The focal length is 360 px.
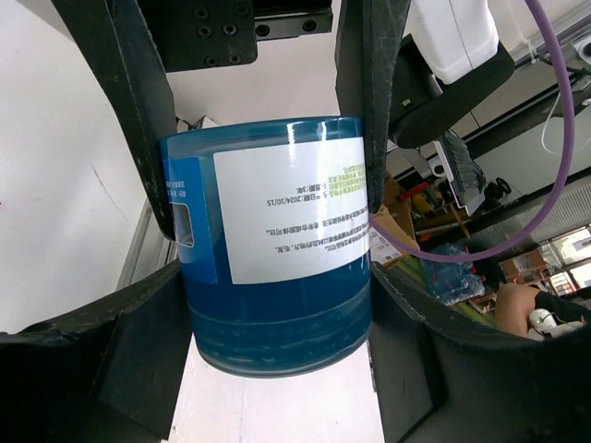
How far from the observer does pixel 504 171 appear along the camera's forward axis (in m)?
4.692

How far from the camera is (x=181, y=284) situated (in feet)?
0.395

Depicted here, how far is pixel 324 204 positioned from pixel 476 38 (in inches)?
11.63

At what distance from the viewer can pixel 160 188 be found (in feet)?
0.416

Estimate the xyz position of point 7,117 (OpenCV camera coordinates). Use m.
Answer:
(-0.353, -0.132, 0.440)

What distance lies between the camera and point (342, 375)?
5.2cm

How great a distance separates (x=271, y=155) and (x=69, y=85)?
0.580 metres

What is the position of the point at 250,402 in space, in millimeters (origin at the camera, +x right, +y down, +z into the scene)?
(-64, 255, 517)

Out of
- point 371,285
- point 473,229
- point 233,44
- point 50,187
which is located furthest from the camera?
point 473,229

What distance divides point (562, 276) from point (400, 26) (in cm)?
505.1

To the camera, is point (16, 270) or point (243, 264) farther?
point (16, 270)

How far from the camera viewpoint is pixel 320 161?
9.7cm

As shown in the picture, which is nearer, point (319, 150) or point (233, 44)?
point (319, 150)

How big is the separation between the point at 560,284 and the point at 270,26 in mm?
5051

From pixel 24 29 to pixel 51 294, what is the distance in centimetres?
39.8

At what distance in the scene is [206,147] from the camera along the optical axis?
3.77 inches

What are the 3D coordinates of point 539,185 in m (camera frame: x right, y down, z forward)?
(3.199, -0.522, 4.702)

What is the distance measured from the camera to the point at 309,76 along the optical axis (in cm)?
68.7

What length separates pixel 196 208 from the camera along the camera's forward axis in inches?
3.95

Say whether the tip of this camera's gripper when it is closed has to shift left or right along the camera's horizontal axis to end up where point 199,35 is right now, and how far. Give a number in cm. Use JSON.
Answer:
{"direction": "left", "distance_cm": 3.3}

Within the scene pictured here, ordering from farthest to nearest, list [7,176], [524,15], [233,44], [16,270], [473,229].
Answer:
[473,229]
[524,15]
[7,176]
[16,270]
[233,44]

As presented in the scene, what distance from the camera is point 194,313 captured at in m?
0.086

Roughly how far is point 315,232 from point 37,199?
44.9cm

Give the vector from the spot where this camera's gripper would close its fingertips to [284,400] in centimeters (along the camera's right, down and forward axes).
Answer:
(-1.1, 25.9, 41.9)

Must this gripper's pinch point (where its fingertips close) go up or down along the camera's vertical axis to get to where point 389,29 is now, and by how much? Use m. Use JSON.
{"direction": "up", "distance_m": 0.077}

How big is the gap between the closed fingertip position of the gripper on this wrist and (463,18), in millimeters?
268
